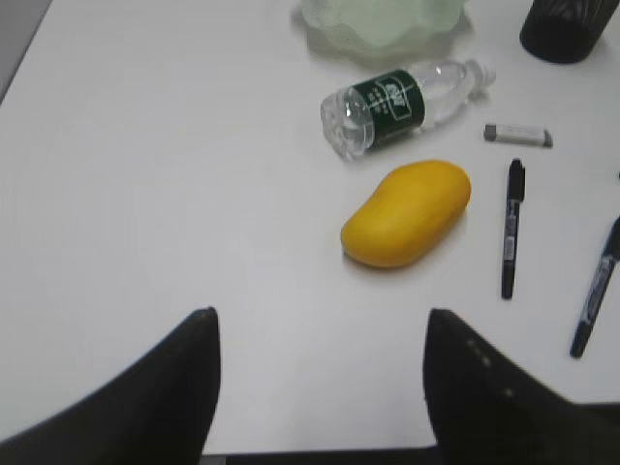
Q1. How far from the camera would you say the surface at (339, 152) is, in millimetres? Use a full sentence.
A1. The z-distance from the camera to the surface at (339, 152) is 450 millimetres.

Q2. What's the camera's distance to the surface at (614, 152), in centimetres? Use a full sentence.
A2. Seen from the camera, the surface at (614, 152) lies at a depth of 44.7 centimetres.

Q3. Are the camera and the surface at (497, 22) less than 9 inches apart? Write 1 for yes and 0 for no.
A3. 0

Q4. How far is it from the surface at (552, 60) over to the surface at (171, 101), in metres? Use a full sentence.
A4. The estimated distance from the surface at (171, 101) to the surface at (552, 60) is 0.405 metres.

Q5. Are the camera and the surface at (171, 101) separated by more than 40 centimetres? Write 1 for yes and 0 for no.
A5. 1

